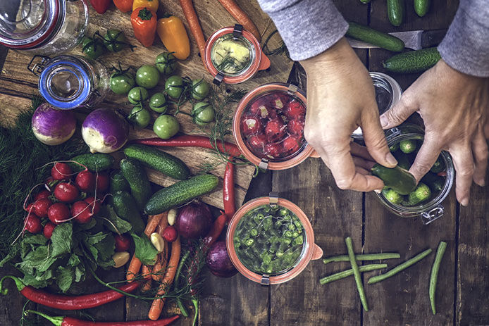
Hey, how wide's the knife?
about 2.1 centimetres
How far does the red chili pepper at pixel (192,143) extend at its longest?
about 13.2 centimetres
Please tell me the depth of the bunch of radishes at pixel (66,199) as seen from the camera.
about 65.4 centimetres
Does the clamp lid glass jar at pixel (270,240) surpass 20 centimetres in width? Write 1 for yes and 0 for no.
0
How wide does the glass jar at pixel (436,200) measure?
about 9.8 centimetres
